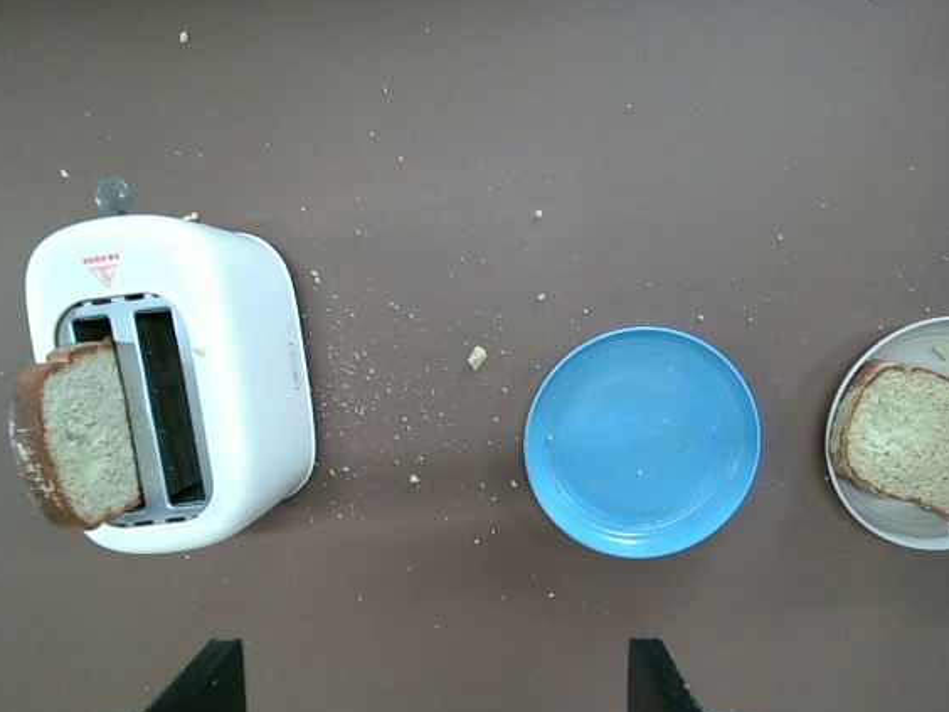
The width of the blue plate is 7.8 inches.
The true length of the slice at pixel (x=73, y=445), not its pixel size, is 4.2 inches.
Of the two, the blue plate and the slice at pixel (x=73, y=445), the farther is the blue plate.
